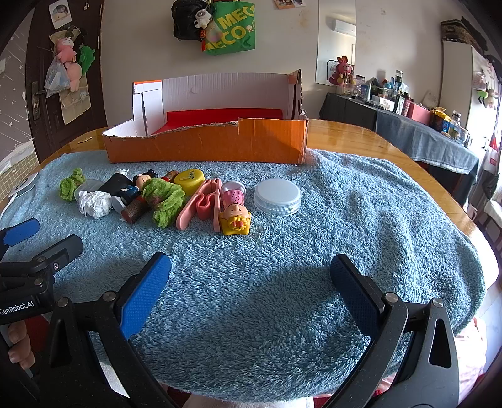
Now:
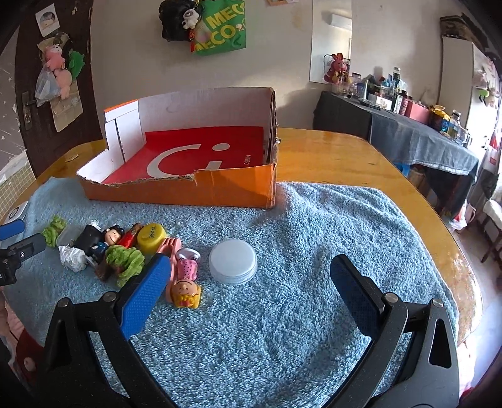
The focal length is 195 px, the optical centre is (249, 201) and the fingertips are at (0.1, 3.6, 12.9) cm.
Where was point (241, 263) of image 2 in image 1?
[288, 194]
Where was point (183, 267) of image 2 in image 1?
[230, 197]
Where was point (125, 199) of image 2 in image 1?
[154, 157]
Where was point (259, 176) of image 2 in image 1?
[294, 130]
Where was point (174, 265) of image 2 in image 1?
[219, 197]
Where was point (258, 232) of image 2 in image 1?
[295, 178]
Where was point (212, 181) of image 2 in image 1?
[254, 131]
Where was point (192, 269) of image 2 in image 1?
[240, 199]
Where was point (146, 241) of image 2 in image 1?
[185, 181]
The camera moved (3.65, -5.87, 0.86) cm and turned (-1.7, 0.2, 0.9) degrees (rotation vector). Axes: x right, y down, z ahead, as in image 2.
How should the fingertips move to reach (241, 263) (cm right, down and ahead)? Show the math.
Same point in image 1: (288, 194)
Lens distortion: small
Corrected for the turn = (288, 194) rotated by (1.7, -0.2, -0.9) degrees = (287, 188)
Disparity in y = 188 − 263 = -75 px
Pixels from centre = 188 − 201 = -13 px
Depth = (focal length × move down − pixels from centre × move ahead) / disparity = (195 × (-5.87) − (-13) × 0.86) / (-75) = (-1144.65 − (-11.18)) / (-75) = -1133.47 / (-75) = 15.1 cm
Right of the camera ≈ -0.6 cm
Down from the camera ≈ 5.0 cm
Offset = (right, down, depth) − fingertips = (-0.6, 5.0, 15.1) − (0.1, 3.6, 12.9) = (-0.7, 1.4, 2.2) cm
Between the fingers? no
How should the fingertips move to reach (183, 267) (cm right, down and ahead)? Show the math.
Same point in image 1: (230, 197)
Lens distortion: too large to triangulate
Depth by eye ≈ 13.9 cm
Right of the camera ≈ -5.1 cm
Down from the camera ≈ 5.1 cm
Offset = (right, down, depth) − fingertips = (-5.1, 5.1, 13.9) − (0.1, 3.6, 12.9) = (-5.2, 1.5, 1.0) cm
Between the fingers? no
